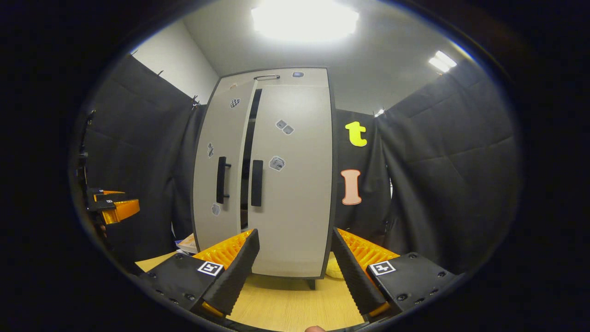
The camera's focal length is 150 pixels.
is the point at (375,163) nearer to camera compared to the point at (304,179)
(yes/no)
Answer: no
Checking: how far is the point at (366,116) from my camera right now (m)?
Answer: Depth: 1.176m.
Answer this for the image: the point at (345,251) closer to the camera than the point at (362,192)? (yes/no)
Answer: yes
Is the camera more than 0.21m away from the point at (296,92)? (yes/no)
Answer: yes
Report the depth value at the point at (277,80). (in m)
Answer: That's 0.506m.
